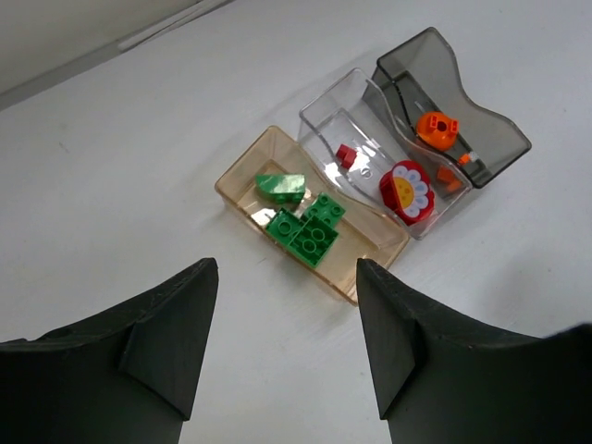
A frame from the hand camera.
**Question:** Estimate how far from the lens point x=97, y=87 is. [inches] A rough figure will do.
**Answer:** It's roughly 15 inches from the lens.

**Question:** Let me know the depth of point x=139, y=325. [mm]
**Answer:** Around 81 millimetres.

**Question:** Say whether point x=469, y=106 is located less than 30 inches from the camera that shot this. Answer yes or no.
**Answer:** Yes

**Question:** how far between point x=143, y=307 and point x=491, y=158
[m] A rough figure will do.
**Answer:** 0.41 metres or so.

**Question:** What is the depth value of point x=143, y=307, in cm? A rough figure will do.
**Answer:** Depth: 9 centimetres.

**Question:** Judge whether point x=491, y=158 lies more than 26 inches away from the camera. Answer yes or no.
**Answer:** No

